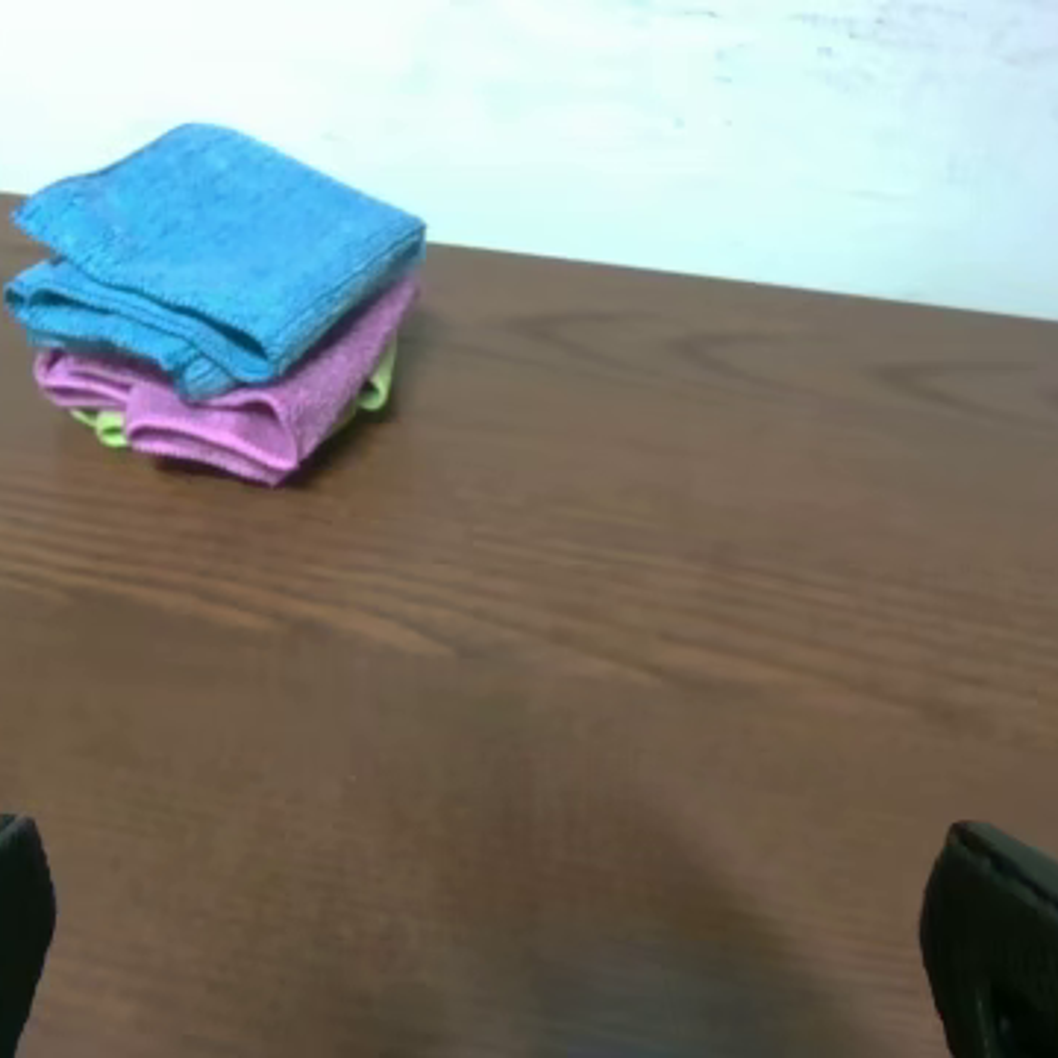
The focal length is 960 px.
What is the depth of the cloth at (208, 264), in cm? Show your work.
Actual span: about 13.1 cm
Edges: (29, 197), (343, 315)
Span in the image = sqrt((343 - 29)^2 + (315 - 197)^2) = 335 px
Depth = focal length * actual span / span in the image = 960 * 13.1 / 335 = 37.5 cm
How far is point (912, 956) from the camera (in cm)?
25.4
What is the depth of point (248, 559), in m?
0.360
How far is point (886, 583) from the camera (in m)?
0.376
